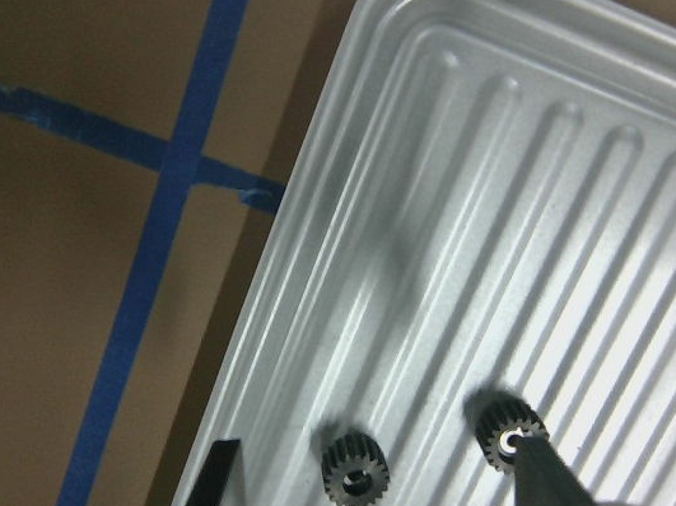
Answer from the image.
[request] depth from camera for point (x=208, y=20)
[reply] 170 mm.
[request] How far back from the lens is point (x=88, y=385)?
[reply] 195 mm.
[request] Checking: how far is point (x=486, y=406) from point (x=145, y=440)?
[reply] 115 mm.
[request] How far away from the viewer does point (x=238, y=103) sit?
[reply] 175 mm.
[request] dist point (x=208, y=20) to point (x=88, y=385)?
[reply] 122 mm.
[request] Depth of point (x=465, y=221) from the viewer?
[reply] 184 mm.
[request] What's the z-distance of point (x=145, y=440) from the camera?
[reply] 200 mm.
